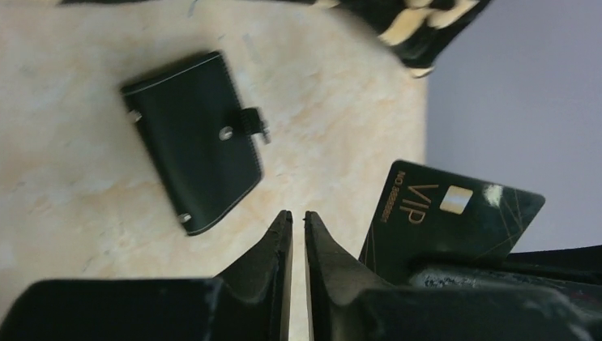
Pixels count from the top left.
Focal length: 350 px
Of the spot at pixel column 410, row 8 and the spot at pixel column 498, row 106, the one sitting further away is the spot at pixel column 498, row 106.
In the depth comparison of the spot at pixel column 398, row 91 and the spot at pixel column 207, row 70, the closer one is the spot at pixel column 207, row 70.
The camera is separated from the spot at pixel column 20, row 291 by 32 mm.
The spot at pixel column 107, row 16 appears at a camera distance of 190 mm.
